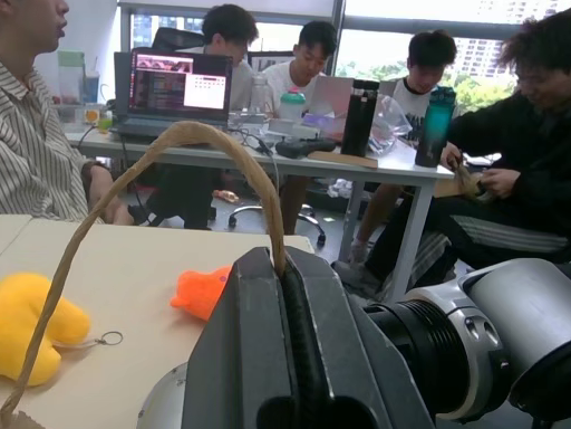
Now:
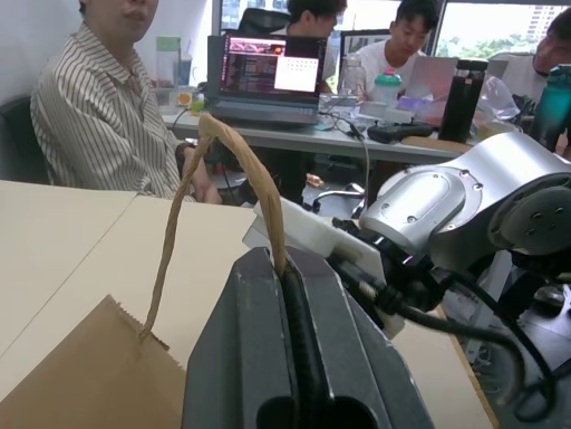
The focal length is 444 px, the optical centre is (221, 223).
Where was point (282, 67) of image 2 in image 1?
[191, 85]
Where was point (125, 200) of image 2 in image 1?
[18, 224]
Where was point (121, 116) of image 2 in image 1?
[18, 133]
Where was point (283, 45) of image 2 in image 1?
[191, 62]
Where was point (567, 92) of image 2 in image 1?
[445, 110]
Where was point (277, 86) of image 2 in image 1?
[186, 103]
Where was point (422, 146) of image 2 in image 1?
[326, 161]
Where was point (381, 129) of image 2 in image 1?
[289, 144]
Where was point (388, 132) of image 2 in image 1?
[295, 147]
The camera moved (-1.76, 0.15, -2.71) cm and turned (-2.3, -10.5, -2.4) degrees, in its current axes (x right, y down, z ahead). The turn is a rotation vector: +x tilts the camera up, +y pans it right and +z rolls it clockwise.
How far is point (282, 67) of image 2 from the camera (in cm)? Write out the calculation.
In image 1: (191, 85)
Lens distortion: small
Corrected for the turn = (191, 85) rotated by (2.3, 10.5, 2.4) degrees = (279, 65)
Parallax in x = 279 - 282 = -3 px, too small to triangulate
Depth by eye ≈ 137.4 cm
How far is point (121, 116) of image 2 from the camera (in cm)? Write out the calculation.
In image 1: (18, 133)
Lens distortion: small
Corrected for the turn = (18, 133) rotated by (2.3, 10.5, 2.4) degrees = (112, 114)
Parallax in x = 112 - 121 = -9 px, too small to triangulate
Depth by eye ≈ 112.1 cm
